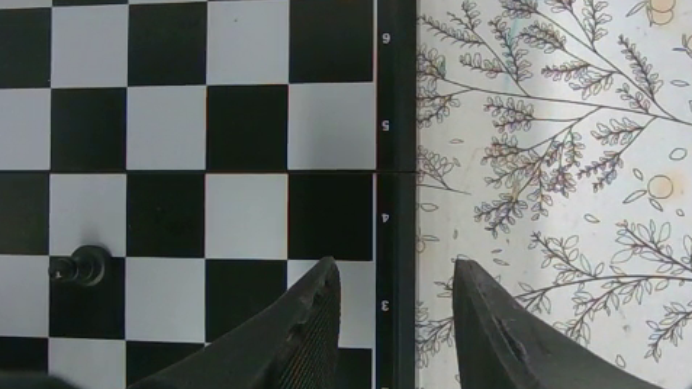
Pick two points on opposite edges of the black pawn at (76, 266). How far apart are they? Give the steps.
Real span: about 1.9 cm
Edge pixels: (50, 266), (106, 266)
Span in pixels = 106 - 50 = 56 px
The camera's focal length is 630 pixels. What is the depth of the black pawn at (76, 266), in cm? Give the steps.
Depth = focal length * real span / span in pixels = 630 * 1.9 / 56 = 21.4 cm
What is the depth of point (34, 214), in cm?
24.2
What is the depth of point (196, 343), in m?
0.235
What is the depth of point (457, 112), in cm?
24.2
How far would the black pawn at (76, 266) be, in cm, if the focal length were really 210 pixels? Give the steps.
Depth = focal length * real span / span in pixels = 210 * 1.9 / 56 = 7.1 cm
